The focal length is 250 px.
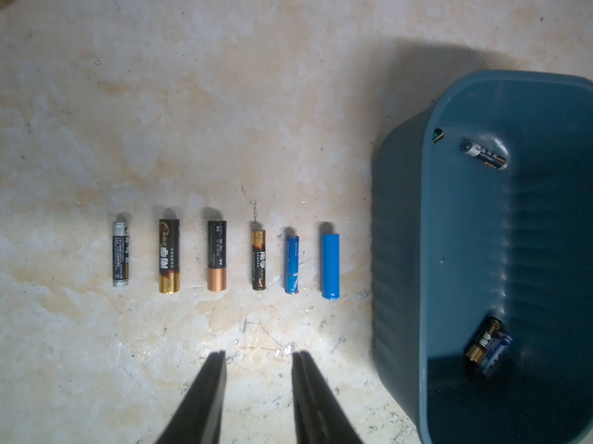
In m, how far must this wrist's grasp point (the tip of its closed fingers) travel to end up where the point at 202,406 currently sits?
0.033

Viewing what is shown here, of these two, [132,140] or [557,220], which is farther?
[557,220]

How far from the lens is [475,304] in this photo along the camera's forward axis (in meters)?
0.254

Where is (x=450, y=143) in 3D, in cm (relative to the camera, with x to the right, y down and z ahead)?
(13.3, -6.5, 23.6)

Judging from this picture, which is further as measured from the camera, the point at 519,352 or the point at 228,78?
the point at 519,352

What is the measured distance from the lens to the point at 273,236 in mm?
196

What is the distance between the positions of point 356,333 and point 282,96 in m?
0.195

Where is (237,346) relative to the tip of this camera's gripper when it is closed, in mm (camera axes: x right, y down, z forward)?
(-36, 41, 97)

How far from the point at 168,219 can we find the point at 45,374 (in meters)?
0.134

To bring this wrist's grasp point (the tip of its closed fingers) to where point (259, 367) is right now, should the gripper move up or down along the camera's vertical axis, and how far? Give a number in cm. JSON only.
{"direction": "down", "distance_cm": 5.9}

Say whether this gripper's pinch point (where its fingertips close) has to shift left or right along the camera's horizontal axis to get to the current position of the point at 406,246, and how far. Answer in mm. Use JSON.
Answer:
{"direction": "right", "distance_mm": 81}

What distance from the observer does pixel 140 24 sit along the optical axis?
0.527ft

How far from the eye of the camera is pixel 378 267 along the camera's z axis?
8.17 inches

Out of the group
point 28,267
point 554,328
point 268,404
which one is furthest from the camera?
point 554,328

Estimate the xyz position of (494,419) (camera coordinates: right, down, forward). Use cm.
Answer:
(16.2, 15.3, 22.7)

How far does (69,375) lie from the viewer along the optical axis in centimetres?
15.6

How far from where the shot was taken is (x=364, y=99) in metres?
0.214

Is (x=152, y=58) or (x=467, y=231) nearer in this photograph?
(x=152, y=58)

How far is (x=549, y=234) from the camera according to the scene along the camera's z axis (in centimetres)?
24.7

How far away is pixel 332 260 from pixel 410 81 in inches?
6.23

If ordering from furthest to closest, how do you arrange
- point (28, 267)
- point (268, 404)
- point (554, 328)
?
point (554, 328) > point (268, 404) > point (28, 267)

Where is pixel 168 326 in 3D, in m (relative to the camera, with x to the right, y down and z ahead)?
(-0.096, 0.073, 0.175)

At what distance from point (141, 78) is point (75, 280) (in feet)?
0.459

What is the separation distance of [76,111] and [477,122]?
307 mm

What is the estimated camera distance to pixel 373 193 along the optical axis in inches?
8.66

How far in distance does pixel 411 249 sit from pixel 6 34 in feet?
0.942

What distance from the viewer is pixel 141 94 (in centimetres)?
16.2
